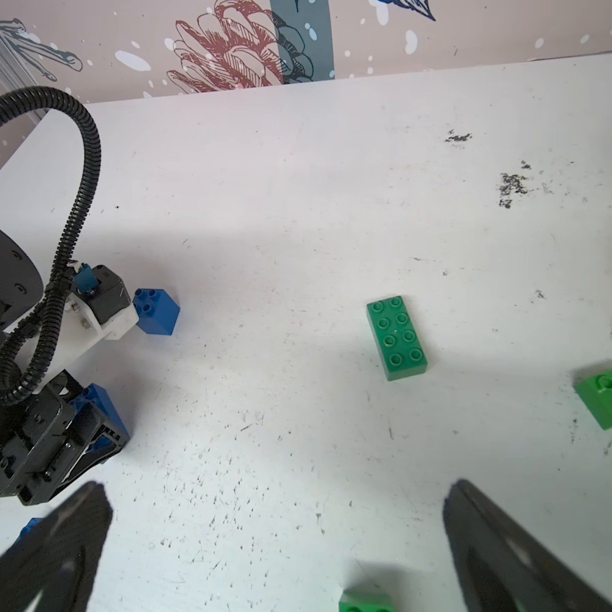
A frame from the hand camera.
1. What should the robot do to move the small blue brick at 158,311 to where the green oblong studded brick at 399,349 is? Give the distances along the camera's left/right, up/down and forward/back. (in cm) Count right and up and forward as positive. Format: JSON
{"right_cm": 22.1, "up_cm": -2.8, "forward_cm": -6.0}
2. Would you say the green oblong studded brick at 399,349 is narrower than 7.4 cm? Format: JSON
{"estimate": true}
